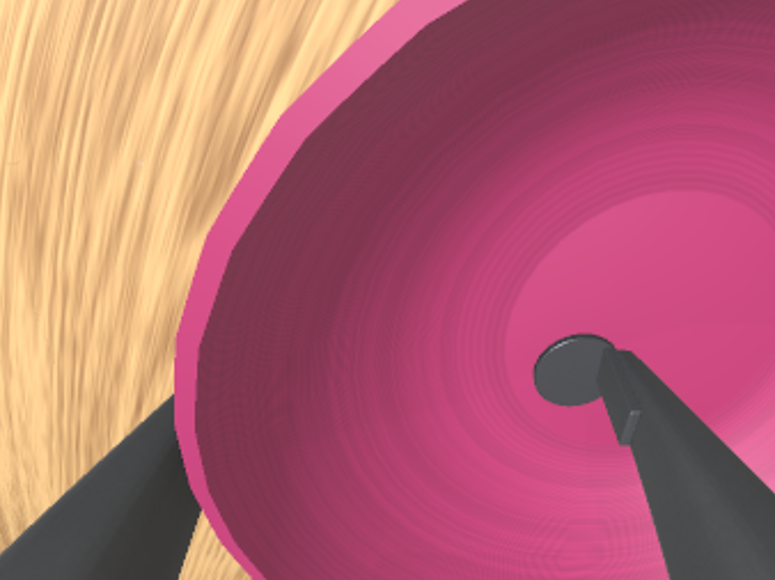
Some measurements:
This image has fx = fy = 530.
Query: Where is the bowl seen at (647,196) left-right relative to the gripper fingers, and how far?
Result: 0.041 meters right.
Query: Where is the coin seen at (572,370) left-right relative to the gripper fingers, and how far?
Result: 0.031 meters right.
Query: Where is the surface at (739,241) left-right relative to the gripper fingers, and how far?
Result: 0.065 meters right.
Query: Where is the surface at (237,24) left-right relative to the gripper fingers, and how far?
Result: 0.036 meters left.
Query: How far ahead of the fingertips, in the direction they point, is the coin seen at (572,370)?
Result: 0.008 meters.
